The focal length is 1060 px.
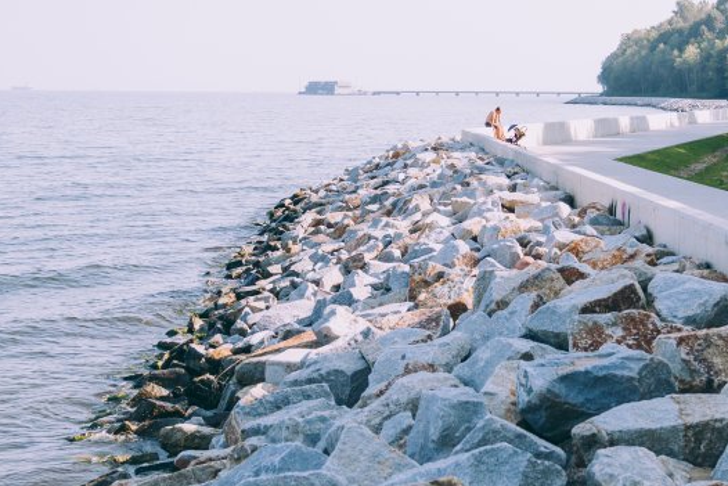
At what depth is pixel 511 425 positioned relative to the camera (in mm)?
5229

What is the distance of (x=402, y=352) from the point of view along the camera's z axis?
330 inches

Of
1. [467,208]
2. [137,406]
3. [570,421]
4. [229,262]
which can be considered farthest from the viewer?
[229,262]

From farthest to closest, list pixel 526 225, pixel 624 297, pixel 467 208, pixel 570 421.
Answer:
pixel 467 208, pixel 526 225, pixel 624 297, pixel 570 421

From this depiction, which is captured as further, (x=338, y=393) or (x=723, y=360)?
(x=338, y=393)

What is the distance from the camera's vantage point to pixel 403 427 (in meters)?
6.50

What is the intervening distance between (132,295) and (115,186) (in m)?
24.6

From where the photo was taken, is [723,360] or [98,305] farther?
[98,305]

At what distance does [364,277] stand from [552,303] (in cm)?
651

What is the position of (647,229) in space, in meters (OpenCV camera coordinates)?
(3.36, -0.17, 12.31)

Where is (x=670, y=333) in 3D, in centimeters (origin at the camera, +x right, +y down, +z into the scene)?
(200, 59, 675)

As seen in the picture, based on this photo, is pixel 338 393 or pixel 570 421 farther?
pixel 338 393

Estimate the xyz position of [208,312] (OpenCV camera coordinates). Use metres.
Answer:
(-2.45, 1.10, 17.03)

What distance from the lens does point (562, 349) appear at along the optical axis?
750 centimetres

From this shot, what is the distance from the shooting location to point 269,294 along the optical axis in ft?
53.5

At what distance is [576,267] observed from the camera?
9.80 metres

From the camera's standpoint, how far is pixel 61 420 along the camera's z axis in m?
12.2

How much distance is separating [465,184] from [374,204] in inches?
130

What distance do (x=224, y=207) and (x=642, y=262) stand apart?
89.4 ft

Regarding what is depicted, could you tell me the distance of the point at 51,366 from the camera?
1484 cm

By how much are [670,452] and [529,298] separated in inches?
139

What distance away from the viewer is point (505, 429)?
5.21 metres

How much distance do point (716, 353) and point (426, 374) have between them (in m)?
2.04
